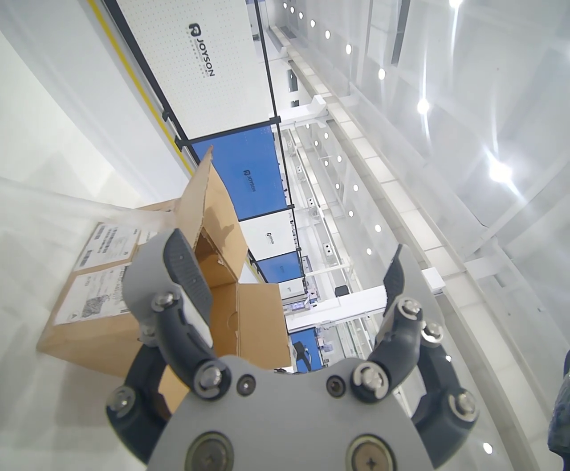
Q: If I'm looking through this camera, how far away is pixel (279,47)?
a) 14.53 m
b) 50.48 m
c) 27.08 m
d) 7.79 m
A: d
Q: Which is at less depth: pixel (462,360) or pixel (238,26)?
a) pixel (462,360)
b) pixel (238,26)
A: b
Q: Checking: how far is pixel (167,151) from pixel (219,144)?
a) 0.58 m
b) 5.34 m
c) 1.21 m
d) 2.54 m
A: a
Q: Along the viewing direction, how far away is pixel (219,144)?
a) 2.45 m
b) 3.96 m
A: a
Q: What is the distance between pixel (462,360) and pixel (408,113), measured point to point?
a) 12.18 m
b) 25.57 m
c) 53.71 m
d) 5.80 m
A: d
